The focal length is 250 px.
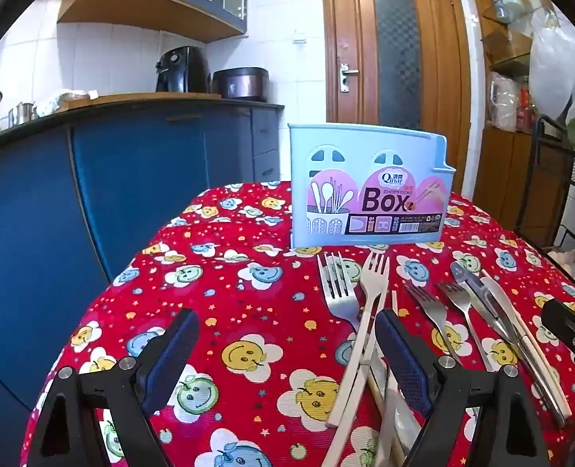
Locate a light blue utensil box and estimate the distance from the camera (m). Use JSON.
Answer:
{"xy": [368, 188], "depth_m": 0.233}

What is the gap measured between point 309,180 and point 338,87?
1294 millimetres

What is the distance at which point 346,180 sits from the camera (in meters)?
0.231

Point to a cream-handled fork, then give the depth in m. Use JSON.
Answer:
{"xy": [368, 290], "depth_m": 0.188}

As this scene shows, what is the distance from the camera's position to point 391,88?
3.750 ft

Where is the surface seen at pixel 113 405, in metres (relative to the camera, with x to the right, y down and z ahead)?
(-0.049, 0.048, 0.044)

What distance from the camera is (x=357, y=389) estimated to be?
11.5cm

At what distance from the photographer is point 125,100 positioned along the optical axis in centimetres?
39.9

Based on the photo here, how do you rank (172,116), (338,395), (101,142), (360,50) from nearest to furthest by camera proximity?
(338,395) < (101,142) < (172,116) < (360,50)

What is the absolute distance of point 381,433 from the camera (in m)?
0.091

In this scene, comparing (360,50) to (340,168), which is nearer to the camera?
(340,168)

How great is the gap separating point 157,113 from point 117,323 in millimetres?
570

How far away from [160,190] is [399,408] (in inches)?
26.95

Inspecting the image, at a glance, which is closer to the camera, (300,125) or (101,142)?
(300,125)

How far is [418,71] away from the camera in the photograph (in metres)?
1.040

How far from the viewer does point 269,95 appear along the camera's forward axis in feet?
4.455

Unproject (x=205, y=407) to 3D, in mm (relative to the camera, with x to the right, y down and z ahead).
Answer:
(-47, 98, 109)

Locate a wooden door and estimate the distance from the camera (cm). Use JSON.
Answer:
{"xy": [394, 49], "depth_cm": 102.4}

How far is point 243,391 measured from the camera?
0.397 feet

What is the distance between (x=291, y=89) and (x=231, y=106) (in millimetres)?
613
